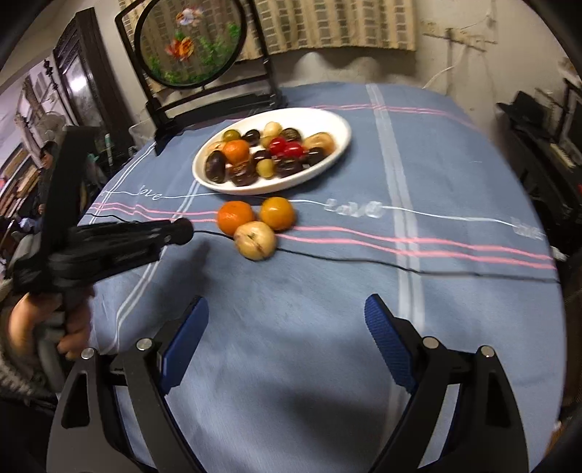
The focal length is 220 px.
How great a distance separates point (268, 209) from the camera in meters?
0.240

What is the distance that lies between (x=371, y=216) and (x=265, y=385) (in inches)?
7.85

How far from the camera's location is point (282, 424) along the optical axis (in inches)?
5.16

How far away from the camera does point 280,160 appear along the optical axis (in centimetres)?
29.6

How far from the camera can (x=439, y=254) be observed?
184 mm

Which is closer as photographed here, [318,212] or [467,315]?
[467,315]

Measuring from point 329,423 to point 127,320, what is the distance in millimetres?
253

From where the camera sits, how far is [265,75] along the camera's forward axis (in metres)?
0.395

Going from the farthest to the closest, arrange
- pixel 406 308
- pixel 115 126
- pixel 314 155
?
pixel 115 126, pixel 314 155, pixel 406 308

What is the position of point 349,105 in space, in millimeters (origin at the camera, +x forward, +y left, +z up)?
(403, -131, 280)

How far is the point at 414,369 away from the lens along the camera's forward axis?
0.198ft

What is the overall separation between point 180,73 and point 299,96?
317 millimetres

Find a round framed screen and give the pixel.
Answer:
(191, 43)

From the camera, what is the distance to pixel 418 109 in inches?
13.78

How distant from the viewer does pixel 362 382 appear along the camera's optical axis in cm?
14.1

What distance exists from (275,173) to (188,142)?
1.018 feet

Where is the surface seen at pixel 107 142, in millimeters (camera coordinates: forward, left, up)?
(1137, 1342, 706)
